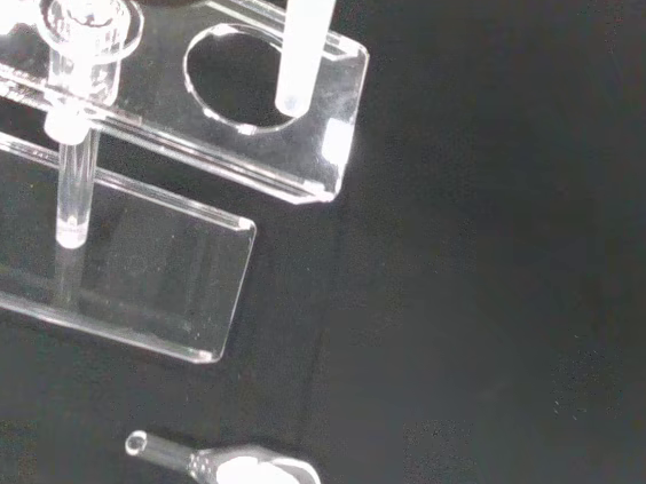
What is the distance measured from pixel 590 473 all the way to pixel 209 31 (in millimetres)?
373

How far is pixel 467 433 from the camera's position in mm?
438

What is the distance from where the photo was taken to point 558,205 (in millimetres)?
550

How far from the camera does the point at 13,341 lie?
368 mm

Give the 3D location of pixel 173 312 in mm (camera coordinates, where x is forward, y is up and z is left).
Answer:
(403, -41, 86)

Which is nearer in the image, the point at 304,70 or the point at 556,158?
the point at 304,70

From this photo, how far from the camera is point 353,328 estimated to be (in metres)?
0.440

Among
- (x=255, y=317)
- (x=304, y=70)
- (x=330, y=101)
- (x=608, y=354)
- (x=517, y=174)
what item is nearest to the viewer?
(x=304, y=70)

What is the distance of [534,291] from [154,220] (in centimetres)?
27.2

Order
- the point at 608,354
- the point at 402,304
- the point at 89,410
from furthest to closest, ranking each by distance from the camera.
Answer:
the point at 608,354, the point at 402,304, the point at 89,410

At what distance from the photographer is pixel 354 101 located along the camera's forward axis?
0.264m

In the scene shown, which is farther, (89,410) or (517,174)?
(517,174)

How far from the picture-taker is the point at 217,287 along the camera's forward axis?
41.9 centimetres

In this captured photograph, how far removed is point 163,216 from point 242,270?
58 mm

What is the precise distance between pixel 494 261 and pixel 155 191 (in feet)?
0.794

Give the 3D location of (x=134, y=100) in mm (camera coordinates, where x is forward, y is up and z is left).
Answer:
(239, 48, 63)

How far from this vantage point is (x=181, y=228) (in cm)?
42.7

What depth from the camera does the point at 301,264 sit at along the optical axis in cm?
44.7

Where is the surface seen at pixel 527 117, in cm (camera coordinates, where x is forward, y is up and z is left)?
(58.1, 10.3, -16.9)

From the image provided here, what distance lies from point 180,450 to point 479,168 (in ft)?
1.003

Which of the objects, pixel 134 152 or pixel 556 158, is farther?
pixel 556 158

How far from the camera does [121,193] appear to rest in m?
0.423

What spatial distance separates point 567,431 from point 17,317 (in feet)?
1.139
